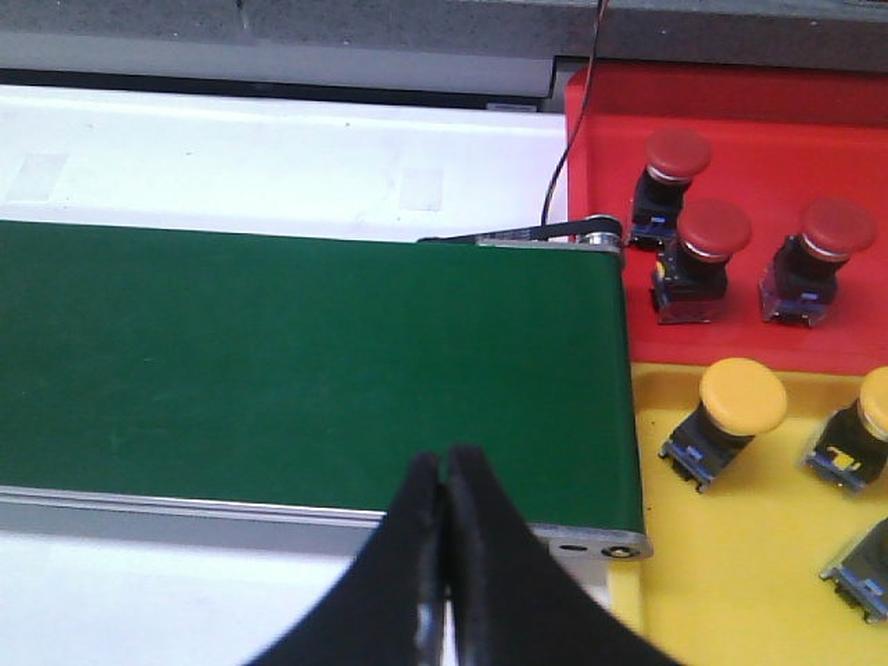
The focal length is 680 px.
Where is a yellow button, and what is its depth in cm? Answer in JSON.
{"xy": [741, 394], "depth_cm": 30.8}
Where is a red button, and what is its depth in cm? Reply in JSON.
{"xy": [680, 153], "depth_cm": 39.4}
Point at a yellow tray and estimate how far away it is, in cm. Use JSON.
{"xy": [729, 590], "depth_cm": 33.4}
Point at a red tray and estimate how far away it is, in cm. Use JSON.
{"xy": [797, 138], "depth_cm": 50.6}
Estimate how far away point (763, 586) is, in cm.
33.4
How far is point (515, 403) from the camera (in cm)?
31.8
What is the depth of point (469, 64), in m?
0.507
